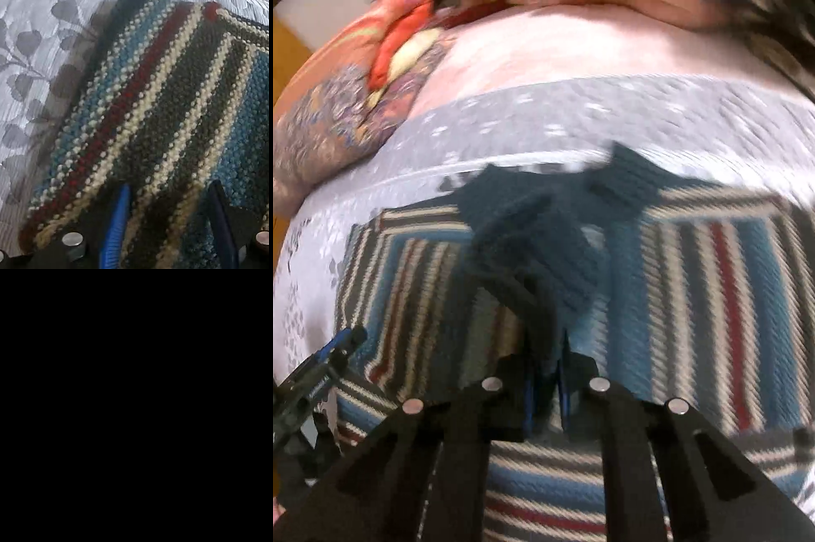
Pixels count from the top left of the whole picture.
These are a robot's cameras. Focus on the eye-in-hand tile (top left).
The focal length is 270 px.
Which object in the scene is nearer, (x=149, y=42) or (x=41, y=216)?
(x=41, y=216)

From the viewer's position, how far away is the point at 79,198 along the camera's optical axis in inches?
4.64

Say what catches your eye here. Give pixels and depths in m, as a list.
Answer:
- striped sweater (212, 127): 0.136 m

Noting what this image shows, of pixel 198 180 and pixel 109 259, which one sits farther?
pixel 198 180

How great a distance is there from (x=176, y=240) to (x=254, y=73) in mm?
111

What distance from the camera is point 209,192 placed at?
12.2 centimetres

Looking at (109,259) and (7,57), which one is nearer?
(109,259)

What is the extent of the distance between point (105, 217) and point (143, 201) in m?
0.029

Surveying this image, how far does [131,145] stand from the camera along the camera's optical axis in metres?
0.128

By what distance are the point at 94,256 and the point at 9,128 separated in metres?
0.099

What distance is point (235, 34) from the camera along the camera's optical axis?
0.564 feet

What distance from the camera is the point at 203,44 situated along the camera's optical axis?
15.9 centimetres

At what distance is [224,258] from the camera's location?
8.0cm

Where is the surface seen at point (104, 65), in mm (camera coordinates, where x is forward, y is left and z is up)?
(146, 17, 38)

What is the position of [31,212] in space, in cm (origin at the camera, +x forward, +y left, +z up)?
(11.6, 4.9, -3.6)

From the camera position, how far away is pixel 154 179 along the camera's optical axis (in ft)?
0.403

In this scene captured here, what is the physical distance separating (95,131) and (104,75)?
34mm

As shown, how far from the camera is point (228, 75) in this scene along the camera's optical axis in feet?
0.495
